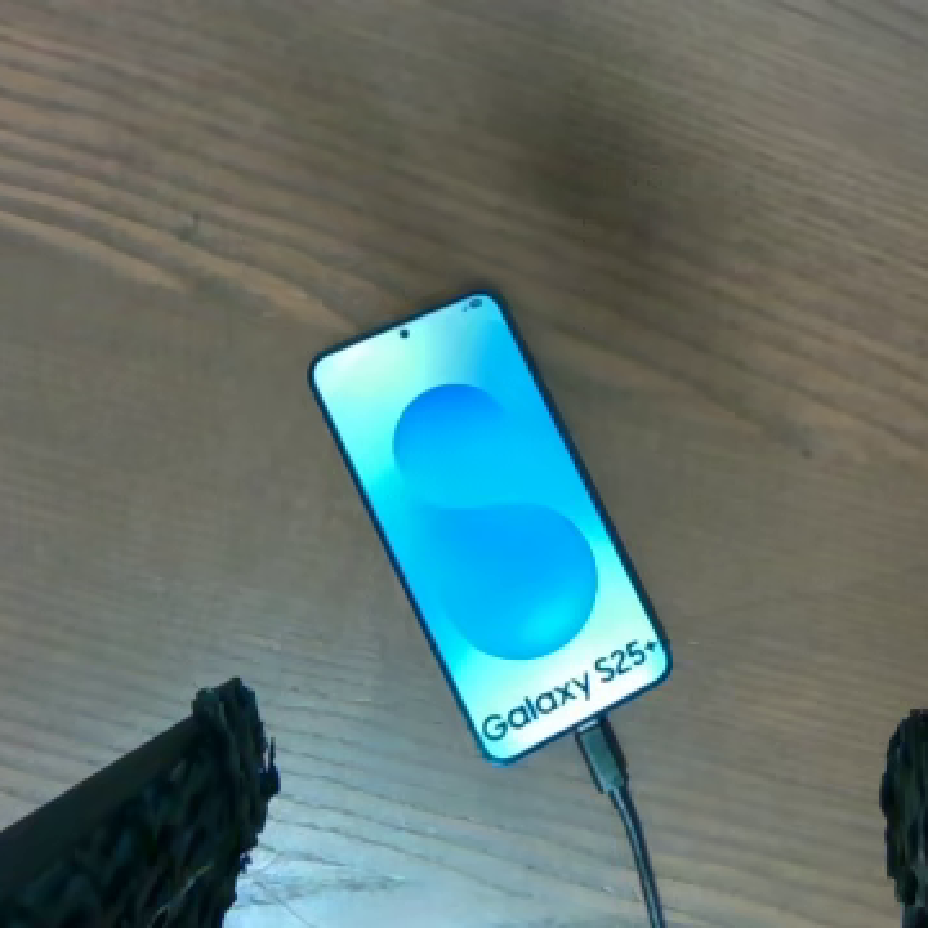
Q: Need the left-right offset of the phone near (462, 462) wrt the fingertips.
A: 1.6 inches to the left or so.
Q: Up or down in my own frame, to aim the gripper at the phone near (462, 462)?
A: Move the gripper down.
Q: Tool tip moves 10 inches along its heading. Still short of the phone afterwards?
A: no
